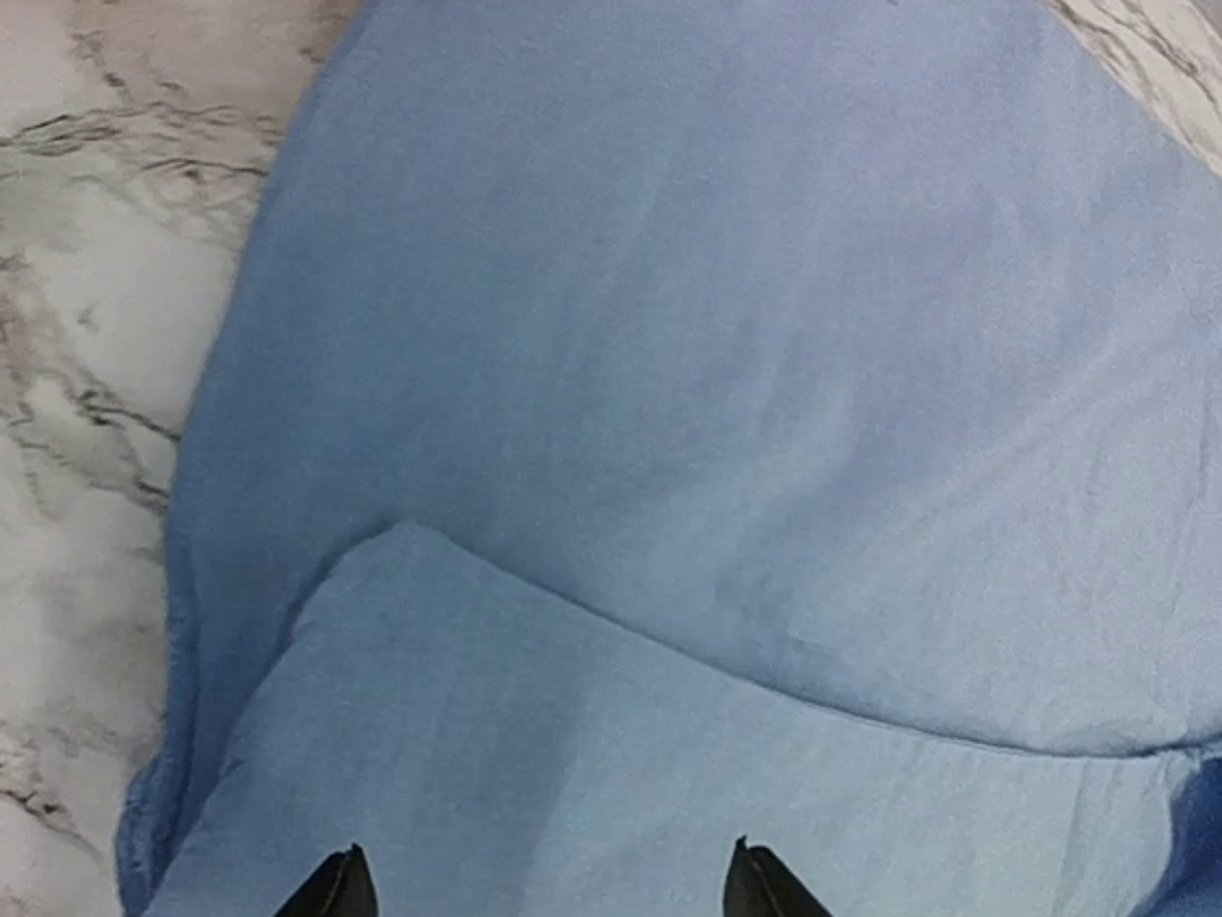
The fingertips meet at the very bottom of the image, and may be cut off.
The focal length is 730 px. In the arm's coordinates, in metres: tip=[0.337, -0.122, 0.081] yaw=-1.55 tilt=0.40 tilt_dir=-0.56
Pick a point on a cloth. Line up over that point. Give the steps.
Cloth: pixel (699, 446)
Where the gripper would land: (478, 709)
Gap right in the picture ≈ 0.055 m
Gap up in the picture ≈ 0.060 m
Picture right, in the arm's axes = (cos(yaw), sin(yaw)) = (cos(-1.55), sin(-1.55)) = (0.021, -1.000)
Picture up, in the arm's axes = (-sin(yaw), cos(yaw)) = (1.000, 0.021)
Move = gap right × picture right + gap up × picture up = 0.055 × (0.021, -1.000) + 0.060 × (1.000, 0.021) = (0.061, -0.054) m
Goal = tip + move = (0.337, -0.122) + (0.061, -0.054) = (0.398, -0.176) m
Distance to move = √(0.061² + (-0.054)²) = 0.081 m
Lined up before the move (within 0.02 m)? 0.081 ≥ 0.02, so no
